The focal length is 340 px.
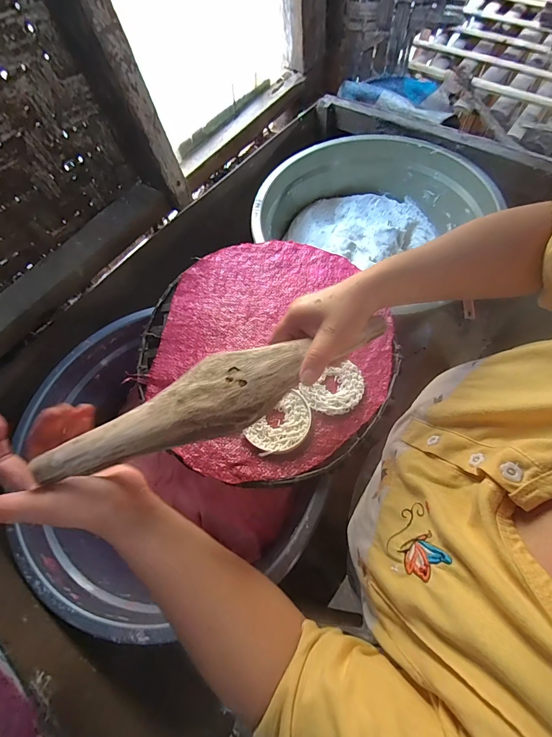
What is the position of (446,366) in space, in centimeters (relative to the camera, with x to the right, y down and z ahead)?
(31.9, -0.4, 63.4)

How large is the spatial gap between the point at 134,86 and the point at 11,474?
0.557 m

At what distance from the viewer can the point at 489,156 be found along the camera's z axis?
22.81 inches

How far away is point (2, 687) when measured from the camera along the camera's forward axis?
28.4 centimetres

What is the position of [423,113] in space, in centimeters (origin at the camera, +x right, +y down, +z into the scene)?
(34.2, -59.0, 78.2)

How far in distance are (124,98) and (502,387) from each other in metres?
0.645

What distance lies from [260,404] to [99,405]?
0.375 meters

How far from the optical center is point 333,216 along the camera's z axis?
0.729 m

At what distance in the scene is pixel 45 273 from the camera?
0.609 metres

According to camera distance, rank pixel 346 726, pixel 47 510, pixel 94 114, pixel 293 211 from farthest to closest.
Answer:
pixel 293 211
pixel 94 114
pixel 47 510
pixel 346 726

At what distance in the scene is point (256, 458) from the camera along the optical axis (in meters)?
0.407

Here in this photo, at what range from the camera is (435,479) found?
277mm

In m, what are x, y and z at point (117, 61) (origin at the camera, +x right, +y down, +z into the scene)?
(-0.223, -0.430, 0.473)

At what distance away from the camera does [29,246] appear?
60.9 centimetres

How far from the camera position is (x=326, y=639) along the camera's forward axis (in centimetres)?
26.2

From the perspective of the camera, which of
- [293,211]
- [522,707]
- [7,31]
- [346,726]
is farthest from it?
[293,211]

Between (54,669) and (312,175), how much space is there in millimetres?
794

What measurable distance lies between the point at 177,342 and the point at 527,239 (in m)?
0.418

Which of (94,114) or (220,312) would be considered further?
(94,114)

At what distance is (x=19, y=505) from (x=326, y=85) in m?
1.051

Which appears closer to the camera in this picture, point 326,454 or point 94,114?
point 326,454

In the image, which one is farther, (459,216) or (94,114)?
(459,216)

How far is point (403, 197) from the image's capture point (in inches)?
28.18
